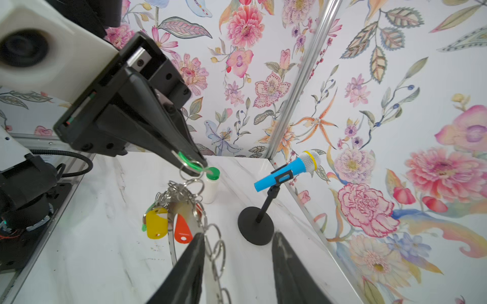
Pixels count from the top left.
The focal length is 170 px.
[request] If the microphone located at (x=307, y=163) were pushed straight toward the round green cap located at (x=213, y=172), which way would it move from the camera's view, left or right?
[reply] left
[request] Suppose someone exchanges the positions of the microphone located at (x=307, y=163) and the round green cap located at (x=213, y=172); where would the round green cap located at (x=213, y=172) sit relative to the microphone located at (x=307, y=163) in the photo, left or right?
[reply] right
